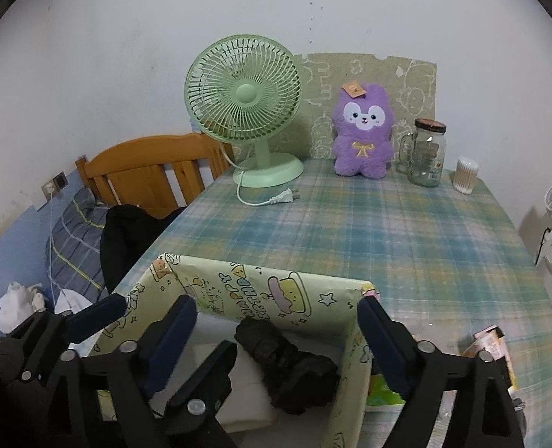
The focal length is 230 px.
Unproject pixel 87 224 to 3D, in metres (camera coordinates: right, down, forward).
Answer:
(-0.825, -0.008, 0.780)

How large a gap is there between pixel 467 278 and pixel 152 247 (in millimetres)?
506

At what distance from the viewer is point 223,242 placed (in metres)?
0.366

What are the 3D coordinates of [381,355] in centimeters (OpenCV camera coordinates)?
(4.4, 5.3, 7.8)

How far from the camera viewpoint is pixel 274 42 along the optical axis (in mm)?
313

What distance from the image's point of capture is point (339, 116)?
459 mm

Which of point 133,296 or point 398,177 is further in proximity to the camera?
point 398,177

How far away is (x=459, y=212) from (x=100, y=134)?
1247 mm

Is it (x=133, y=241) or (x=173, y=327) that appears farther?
(x=133, y=241)

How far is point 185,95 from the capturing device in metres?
0.352

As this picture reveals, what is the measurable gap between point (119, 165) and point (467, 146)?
47.25 inches

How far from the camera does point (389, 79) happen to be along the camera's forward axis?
419mm

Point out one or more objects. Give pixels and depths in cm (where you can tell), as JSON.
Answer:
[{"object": "glass jar", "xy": [426, 153]}, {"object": "cotton-swab pot", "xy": [467, 175], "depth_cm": 37.4}, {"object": "purple plush toy", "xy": [364, 134], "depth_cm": 43.5}, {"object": "folded white cloth", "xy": [248, 396], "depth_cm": 14.4}, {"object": "green desk fan", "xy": [248, 104], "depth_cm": 36.1}, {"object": "box", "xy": [278, 290], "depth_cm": 17.7}]

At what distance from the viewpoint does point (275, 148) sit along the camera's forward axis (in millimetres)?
620

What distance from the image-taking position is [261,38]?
1.000 ft

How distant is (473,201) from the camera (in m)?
0.367

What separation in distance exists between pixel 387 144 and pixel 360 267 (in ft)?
1.002

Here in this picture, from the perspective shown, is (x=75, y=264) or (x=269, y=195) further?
(x=75, y=264)
